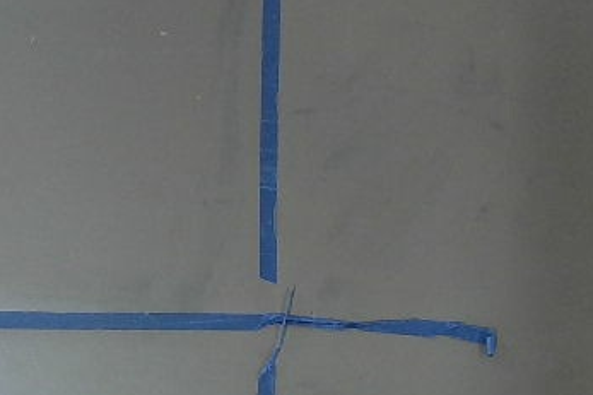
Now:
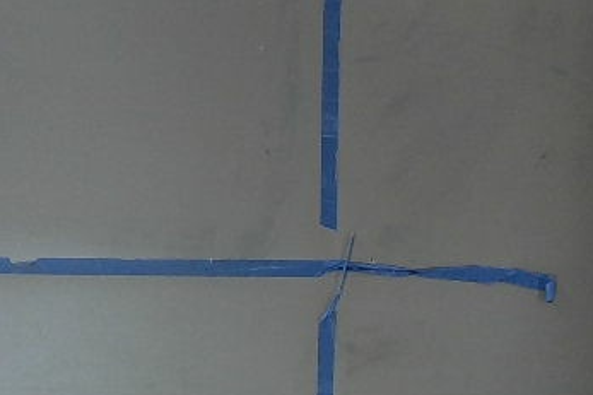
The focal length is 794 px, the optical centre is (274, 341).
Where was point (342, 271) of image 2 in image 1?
[282, 324]
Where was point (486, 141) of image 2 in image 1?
[426, 194]
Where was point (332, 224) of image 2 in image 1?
[272, 278]
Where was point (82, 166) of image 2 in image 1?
[11, 216]
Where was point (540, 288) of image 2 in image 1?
[481, 341]
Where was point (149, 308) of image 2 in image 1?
[82, 363]
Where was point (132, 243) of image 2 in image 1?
[64, 296]
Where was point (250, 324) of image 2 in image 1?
[187, 379]
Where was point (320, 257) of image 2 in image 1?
[259, 310]
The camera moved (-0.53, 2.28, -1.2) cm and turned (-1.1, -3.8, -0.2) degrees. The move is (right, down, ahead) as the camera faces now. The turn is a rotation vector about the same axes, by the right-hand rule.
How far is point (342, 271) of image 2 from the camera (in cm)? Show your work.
Same point in image 1: (282, 324)
Lens distortion: small
With the camera's turn undone = (282, 324) rotated by (1.1, 3.8, 0.2) degrees = (335, 309)
Disparity in y = 309 - 271 = 38 px
Pixels from centre = 309 - 341 = -32 px
Depth = (focal length × move down - pixels from centre × move ahead) / disparity = (794 × 2.28 - (-32) × (-1.2)) / 38 = (1810.32 - 38.4) / 38 = 1771.92 / 38 = 46.6 cm
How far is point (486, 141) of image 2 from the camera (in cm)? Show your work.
Same point in image 1: (426, 194)
Lens distortion: small
With the camera's turn undone = (426, 194) rotated by (1.1, 3.8, 0.2) degrees = (483, 176)
Disparity in y = 176 - 141 = 35 px
Pixels from centre = 176 - 341 = -165 px
Depth = (focal length × move down - pixels from centre × move ahead) / disparity = (794 × 2.28 - (-165) × (-1.2)) / 35 = (1810.32 - 198) / 35 = 1612.32 / 35 = 46.1 cm
